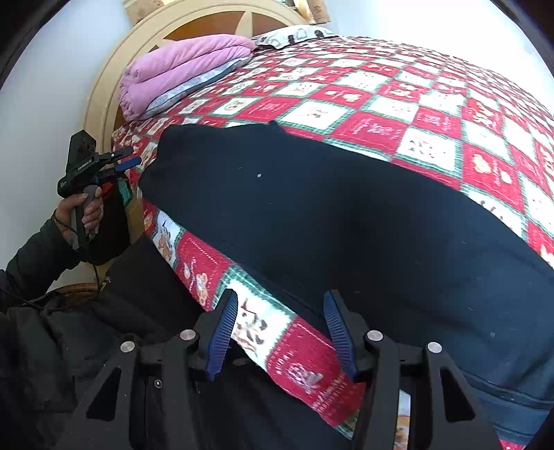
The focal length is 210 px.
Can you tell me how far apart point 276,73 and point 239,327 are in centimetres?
61.5

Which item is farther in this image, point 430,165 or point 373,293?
point 430,165

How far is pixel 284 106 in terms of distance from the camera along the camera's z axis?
315mm

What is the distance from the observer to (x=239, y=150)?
10.18 inches

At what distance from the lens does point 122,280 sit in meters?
0.29

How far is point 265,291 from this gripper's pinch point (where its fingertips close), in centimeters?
5.7

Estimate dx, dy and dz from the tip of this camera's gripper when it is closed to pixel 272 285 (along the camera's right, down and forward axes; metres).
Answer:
(-0.007, 0.004, 0.050)

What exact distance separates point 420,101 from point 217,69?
0.74 m

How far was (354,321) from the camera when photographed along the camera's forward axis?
8.4 centimetres

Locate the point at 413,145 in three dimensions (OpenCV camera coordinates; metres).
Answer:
(0.169, -0.117, 0.211)

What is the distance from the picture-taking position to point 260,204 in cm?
21.4

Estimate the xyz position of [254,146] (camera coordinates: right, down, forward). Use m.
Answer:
(-0.031, -0.117, 0.251)

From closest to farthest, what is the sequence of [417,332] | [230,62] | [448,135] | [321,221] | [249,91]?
[417,332], [321,221], [448,135], [249,91], [230,62]

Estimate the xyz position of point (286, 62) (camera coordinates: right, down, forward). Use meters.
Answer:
(0.023, -0.590, 0.535)

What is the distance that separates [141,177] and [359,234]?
41.9 cm

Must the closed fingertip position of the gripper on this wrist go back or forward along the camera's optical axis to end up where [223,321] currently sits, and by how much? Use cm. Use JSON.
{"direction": "back", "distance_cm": 3.9}

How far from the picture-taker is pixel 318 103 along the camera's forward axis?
29.9cm

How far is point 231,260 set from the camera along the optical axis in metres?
0.21

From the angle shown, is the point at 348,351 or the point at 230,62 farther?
the point at 230,62

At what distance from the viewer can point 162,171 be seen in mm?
323

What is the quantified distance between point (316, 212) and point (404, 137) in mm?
175

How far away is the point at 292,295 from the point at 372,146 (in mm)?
195

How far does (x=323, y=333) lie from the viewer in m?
0.15

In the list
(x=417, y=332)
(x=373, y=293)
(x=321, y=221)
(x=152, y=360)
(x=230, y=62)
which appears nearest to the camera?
(x=152, y=360)

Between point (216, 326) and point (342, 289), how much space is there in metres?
0.10

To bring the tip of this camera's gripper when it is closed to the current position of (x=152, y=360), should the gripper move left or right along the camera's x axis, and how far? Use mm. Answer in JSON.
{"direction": "left", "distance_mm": 50}

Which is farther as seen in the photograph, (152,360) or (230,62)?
(230,62)
